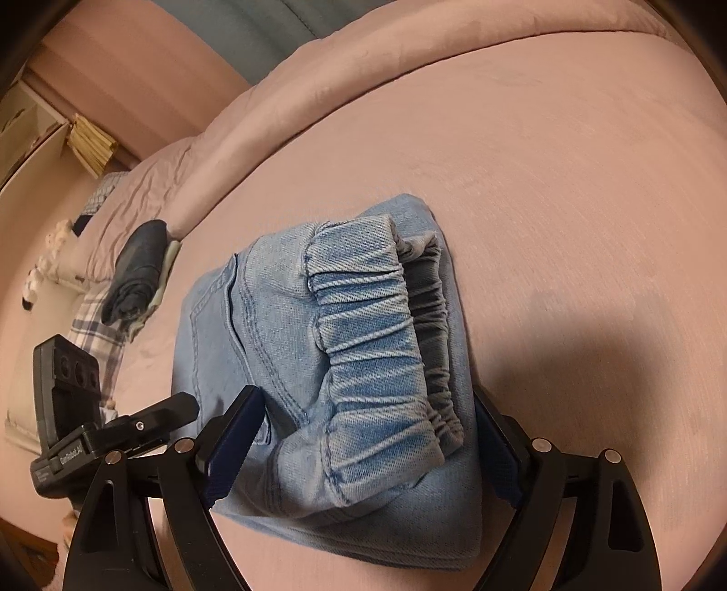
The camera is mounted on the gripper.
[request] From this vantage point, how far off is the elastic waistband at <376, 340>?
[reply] 8.9 cm
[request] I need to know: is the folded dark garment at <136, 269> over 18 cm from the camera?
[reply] Yes
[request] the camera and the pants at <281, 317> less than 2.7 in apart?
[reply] No
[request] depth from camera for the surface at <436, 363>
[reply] 10.3 cm
